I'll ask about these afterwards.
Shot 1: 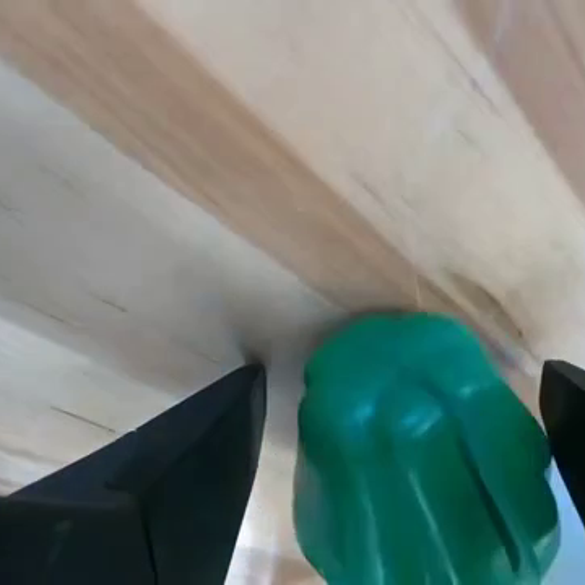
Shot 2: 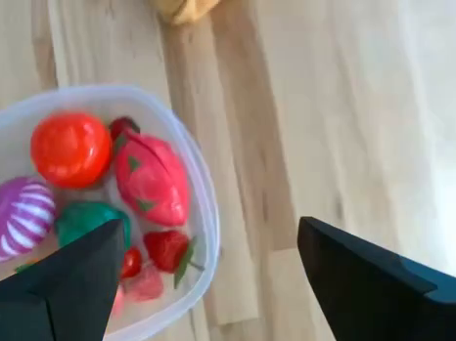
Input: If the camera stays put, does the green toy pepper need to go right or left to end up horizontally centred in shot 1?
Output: left
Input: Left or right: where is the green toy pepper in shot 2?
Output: left
